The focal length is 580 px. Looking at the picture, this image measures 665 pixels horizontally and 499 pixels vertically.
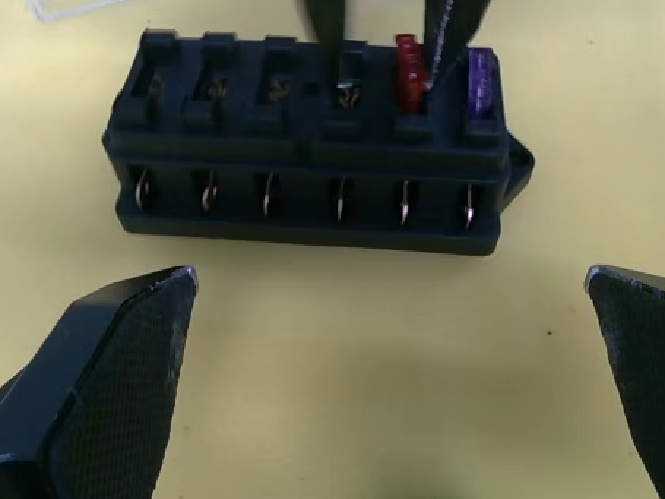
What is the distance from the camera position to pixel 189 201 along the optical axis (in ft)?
0.45

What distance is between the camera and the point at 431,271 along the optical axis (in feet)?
0.44

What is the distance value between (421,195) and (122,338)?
0.07m

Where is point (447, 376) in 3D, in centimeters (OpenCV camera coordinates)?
(2.4, 2.7, 12.3)

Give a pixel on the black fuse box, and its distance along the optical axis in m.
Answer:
(309, 139), 0.123 m

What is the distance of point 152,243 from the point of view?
0.14 metres

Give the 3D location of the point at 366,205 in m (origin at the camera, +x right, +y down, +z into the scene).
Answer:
(0.008, -0.010, 0.131)

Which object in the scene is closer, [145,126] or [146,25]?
[145,126]

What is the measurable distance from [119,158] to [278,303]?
0.05 m

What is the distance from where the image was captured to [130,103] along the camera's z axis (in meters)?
0.13

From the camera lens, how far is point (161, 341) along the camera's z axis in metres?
0.09

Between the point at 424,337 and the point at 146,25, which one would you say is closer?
the point at 424,337

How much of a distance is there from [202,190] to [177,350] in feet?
0.16

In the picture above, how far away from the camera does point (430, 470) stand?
114mm

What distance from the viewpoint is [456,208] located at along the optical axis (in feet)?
0.42

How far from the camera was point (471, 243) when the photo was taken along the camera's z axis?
0.427ft

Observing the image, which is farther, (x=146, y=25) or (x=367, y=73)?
(x=146, y=25)

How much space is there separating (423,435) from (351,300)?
3.4cm
